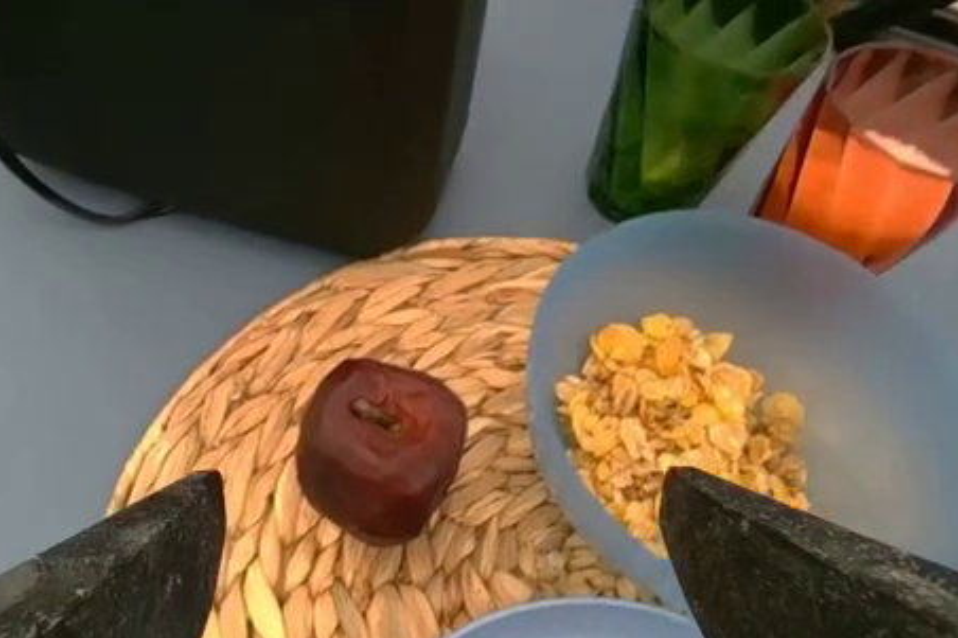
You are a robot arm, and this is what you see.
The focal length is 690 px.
### Side of the dark-red fruit with respect to the end effector: left or right? Tell me briefly.
That's left.

### How far does the hand have to reach forward to get level with the dark-red fruit? Tell me briefly.
About 10.4cm, forward only.

